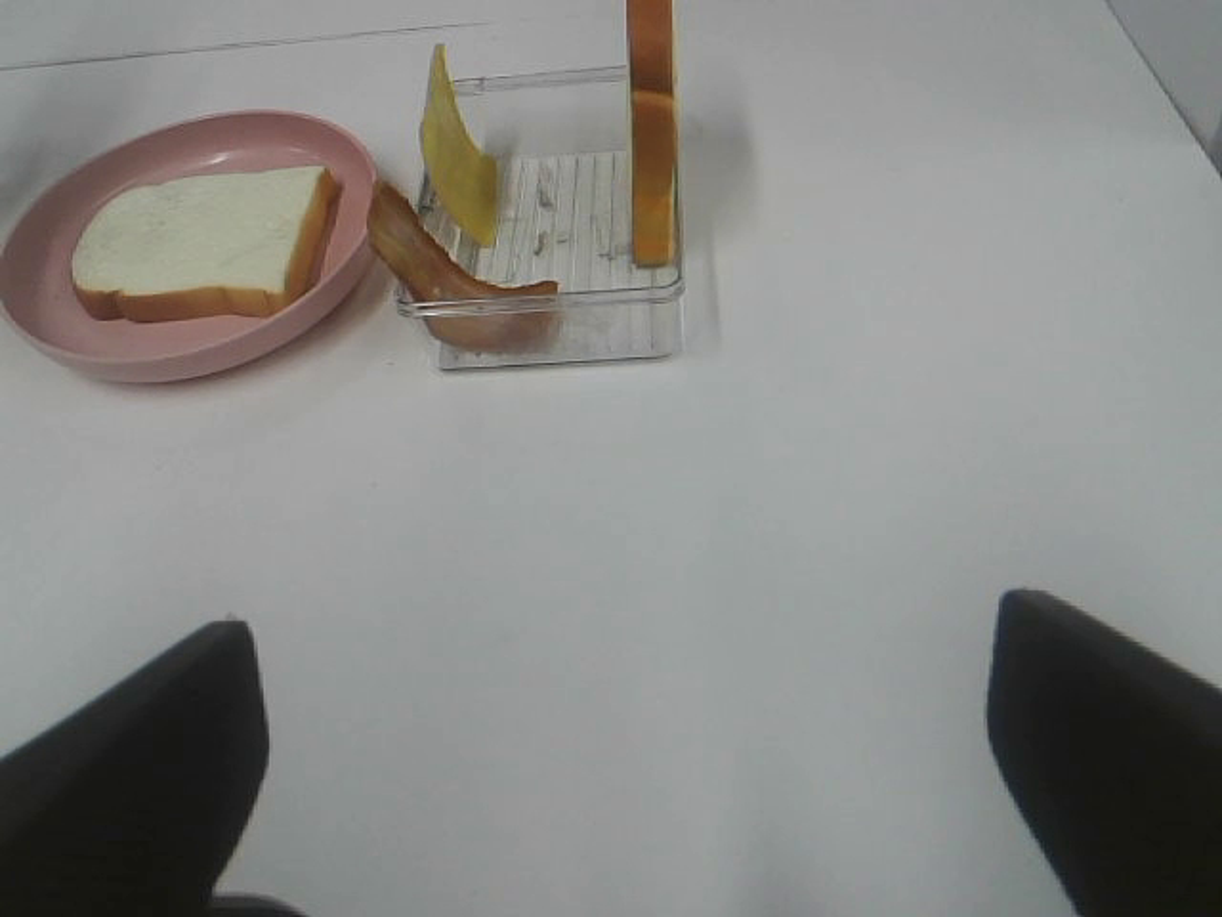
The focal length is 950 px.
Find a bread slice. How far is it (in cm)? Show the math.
Location: (197, 247)
Opposite edges: (72, 260), (323, 237)
Apparent span = sqrt((323 - 72)^2 + (260 - 237)^2) = 252 px
Physical span: about 13.2 cm
Depth = focal length * physical span / apparent span = 950 * 13.2 / 252 = 49.8 cm
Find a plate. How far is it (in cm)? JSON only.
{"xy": [243, 142], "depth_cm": 58.9}
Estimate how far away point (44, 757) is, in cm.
8.6
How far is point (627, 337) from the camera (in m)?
0.456
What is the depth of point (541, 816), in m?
0.334
